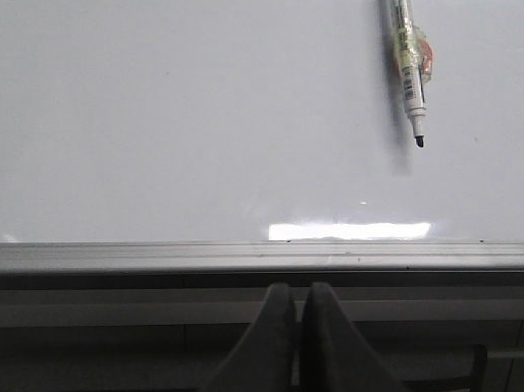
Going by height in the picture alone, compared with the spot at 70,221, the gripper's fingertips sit lower.
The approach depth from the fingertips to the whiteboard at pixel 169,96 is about 25 centimeters.
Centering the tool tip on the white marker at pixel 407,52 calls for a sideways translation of 8 centimeters to the right.
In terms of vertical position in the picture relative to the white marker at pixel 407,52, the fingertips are further down.
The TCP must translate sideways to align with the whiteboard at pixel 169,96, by 9 centimeters to the left.
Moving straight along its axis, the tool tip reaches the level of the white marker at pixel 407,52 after 26 centimeters.
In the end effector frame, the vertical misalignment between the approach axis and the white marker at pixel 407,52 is 3 centimeters up.
